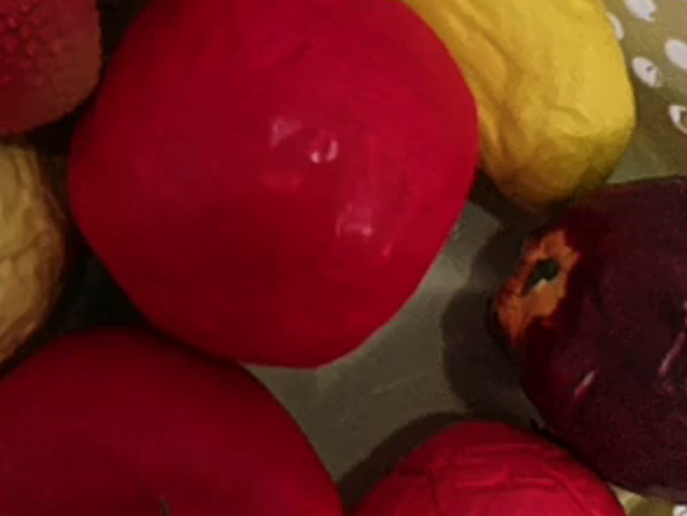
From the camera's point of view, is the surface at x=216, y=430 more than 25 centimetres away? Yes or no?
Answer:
no
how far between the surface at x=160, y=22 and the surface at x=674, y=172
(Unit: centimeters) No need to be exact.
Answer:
14 centimetres
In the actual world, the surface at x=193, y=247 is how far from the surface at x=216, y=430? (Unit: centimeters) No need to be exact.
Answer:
3 centimetres
